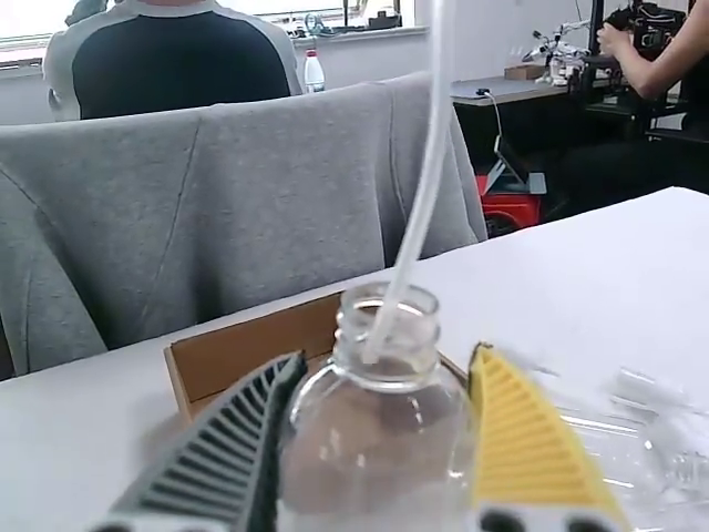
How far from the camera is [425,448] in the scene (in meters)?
0.101

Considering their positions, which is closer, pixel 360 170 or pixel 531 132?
pixel 360 170

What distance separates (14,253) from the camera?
1.457ft

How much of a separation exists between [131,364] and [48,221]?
0.155 metres

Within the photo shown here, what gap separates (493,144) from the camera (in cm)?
203.2

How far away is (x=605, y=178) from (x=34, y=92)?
186.6 centimetres

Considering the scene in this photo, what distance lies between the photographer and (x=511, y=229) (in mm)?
1734

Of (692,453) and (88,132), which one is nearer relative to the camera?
(692,453)

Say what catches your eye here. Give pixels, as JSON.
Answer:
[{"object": "clear bottle", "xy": [377, 433]}]

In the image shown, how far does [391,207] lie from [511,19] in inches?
92.97

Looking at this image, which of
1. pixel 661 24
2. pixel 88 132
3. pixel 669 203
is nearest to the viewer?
pixel 88 132

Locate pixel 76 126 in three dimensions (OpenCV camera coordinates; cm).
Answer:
(-24.1, -12.2, 43.5)

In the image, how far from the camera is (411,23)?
2.378 metres

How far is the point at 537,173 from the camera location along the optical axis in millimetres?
1920

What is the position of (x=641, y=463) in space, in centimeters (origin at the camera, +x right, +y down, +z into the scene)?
(16.1, 11.0, 28.1)

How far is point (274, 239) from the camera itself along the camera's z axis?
0.496 metres

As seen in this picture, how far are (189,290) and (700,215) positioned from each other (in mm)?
590

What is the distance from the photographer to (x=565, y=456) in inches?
3.45
